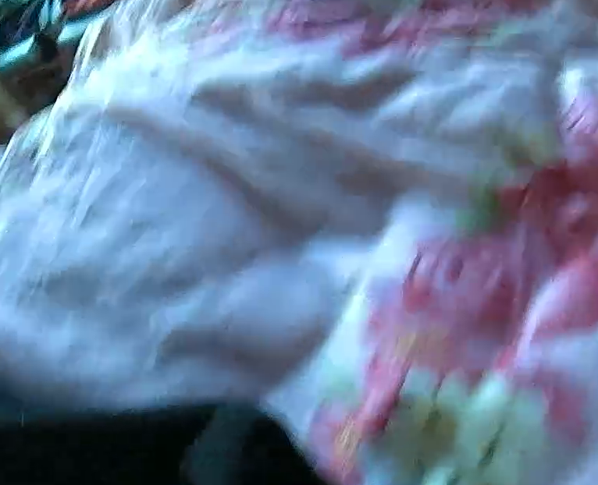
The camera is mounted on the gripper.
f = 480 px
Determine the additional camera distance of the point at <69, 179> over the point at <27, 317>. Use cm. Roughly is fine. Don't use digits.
seven centimetres
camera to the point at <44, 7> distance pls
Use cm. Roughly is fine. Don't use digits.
one hundred sixty-seven centimetres
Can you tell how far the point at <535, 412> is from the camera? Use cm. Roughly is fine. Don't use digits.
thirteen centimetres
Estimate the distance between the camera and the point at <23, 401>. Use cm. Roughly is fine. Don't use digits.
seventeen centimetres
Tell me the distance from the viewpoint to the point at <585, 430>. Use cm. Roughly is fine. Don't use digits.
twelve centimetres
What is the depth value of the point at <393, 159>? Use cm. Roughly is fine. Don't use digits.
twenty-two centimetres
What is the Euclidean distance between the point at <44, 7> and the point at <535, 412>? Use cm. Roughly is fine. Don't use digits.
two hundred eighteen centimetres
